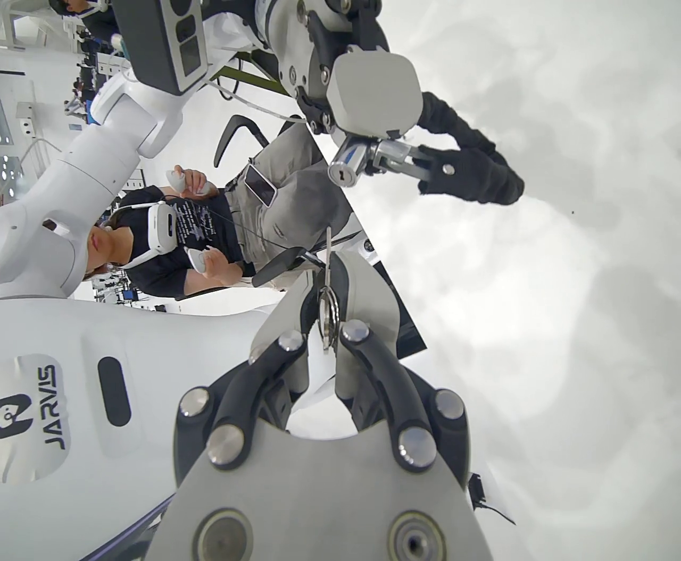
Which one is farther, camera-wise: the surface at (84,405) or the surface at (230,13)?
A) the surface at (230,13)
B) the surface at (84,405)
B) the surface at (84,405)
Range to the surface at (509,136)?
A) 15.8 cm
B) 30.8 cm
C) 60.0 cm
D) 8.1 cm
B) 30.8 cm
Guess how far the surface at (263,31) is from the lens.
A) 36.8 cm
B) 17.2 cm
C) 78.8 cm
B) 17.2 cm
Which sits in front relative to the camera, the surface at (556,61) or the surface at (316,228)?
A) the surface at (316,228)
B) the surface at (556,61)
B) the surface at (556,61)
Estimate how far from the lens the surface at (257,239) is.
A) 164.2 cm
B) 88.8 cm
B) 88.8 cm
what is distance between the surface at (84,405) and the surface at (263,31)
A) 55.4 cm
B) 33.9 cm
B) 33.9 cm
